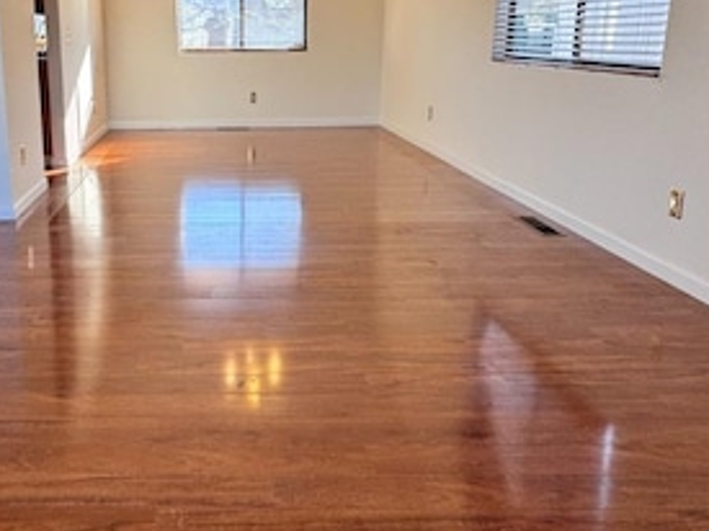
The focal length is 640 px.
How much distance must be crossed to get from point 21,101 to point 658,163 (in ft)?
11.1

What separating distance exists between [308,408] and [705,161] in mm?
1929

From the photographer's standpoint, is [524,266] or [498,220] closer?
[524,266]

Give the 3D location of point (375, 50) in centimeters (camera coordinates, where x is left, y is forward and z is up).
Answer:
(-17, 772, 262)

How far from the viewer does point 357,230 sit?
3627mm

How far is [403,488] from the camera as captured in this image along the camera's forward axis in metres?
1.65

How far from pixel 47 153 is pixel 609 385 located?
4337 mm

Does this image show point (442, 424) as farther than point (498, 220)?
No

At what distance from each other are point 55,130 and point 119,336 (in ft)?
11.0

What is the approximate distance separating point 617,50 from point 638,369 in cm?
178

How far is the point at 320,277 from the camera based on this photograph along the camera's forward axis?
291 centimetres

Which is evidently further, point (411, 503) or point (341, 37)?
point (341, 37)

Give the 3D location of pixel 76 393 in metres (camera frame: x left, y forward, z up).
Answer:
(0.84, 1.83, -0.38)

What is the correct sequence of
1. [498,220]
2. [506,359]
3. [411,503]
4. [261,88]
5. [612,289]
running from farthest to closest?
[261,88]
[498,220]
[612,289]
[506,359]
[411,503]

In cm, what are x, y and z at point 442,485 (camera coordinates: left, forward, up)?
(-17, 169, -50)

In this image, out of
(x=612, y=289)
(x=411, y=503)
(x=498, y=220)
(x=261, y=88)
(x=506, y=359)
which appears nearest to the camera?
(x=411, y=503)

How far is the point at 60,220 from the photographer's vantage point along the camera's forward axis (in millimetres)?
3489

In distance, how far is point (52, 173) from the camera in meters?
4.65

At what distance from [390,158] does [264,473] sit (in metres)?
4.45

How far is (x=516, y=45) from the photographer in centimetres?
443

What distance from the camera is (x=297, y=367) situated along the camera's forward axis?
2.14m

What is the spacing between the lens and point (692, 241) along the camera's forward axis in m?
3.00

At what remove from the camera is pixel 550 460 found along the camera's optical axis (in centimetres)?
184
